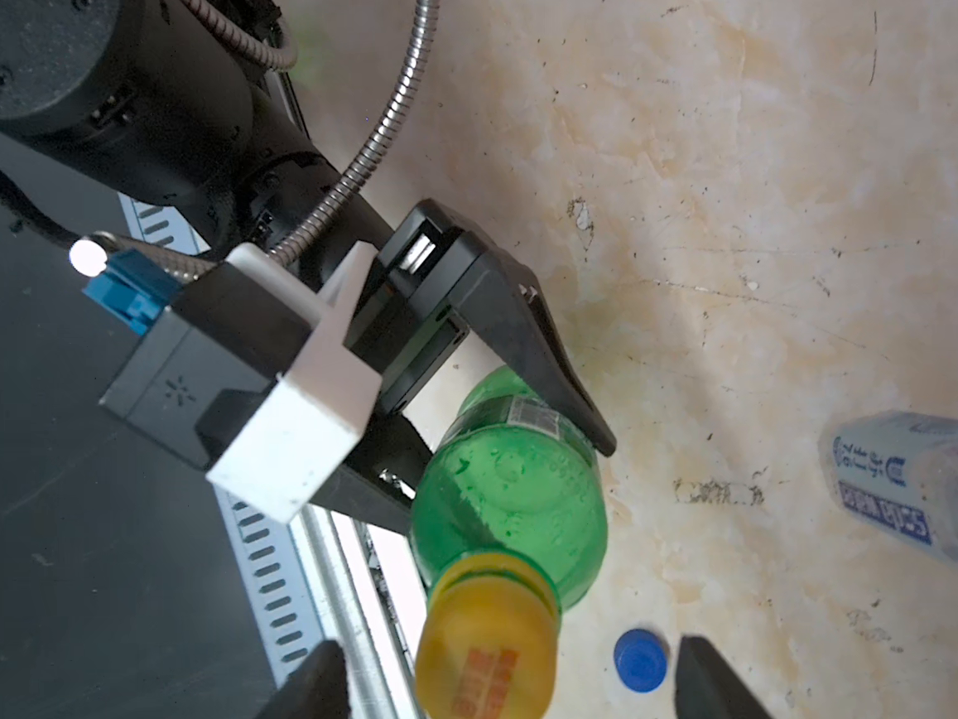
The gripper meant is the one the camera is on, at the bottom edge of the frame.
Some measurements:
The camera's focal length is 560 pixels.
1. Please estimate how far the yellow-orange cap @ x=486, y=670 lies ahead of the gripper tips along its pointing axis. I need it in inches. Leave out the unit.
0.5
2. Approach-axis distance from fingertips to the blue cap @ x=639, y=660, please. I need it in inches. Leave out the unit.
6.8
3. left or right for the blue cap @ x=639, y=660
right
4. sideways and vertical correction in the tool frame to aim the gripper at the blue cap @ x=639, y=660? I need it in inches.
right 3.0 and down 8.8
